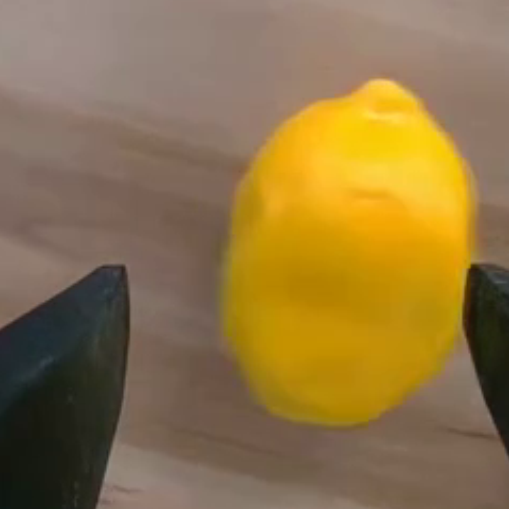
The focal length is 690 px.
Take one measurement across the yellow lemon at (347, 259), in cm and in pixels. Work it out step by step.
Physical size ≈ 6.7 cm
Opposite edges: (321, 422), (377, 80)
Size in the image = √((377 − 321)² + (422 − 80)²) = 347 px
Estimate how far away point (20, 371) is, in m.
0.068
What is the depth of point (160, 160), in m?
0.168
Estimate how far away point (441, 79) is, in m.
0.162
